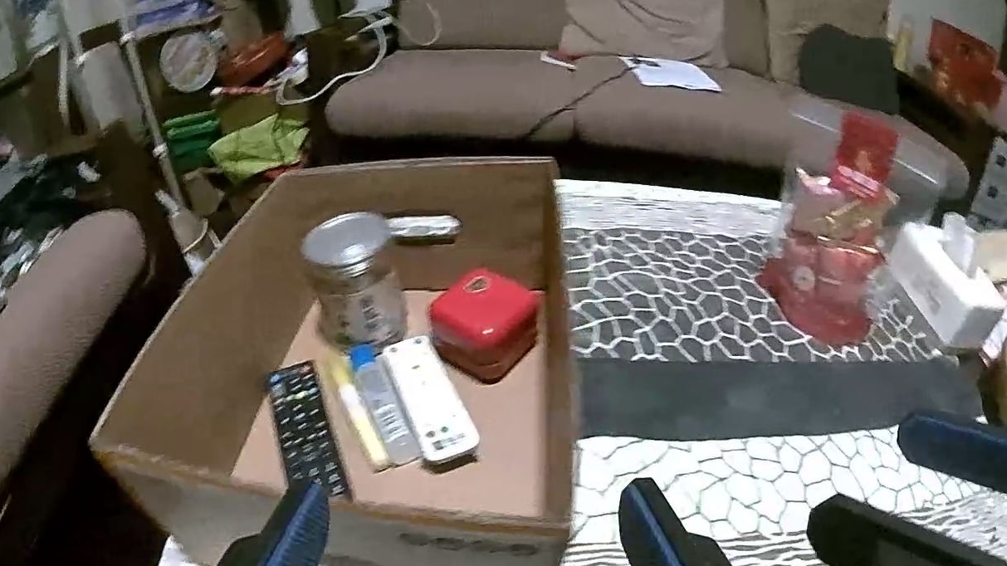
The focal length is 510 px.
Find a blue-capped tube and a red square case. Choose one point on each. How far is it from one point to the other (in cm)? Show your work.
Blue-capped tube: at (382, 398), depth ≈ 37.8 cm
Red square case: at (483, 324), depth ≈ 37.3 cm
Offset across the image ≈ 9.3 cm
Depth offset = 37.8 - 37.3 = 0.5 cm
Straight-line distance = √(offset across the image² + depth offset²) = √(9.3² + 0.5²) = 9.3 cm
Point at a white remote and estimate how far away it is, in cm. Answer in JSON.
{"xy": [436, 407], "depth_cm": 35.8}
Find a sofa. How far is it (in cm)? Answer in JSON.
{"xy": [610, 83], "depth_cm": 103.2}
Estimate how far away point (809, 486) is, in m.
0.304
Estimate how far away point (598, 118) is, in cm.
103.8
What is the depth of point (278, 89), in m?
1.186
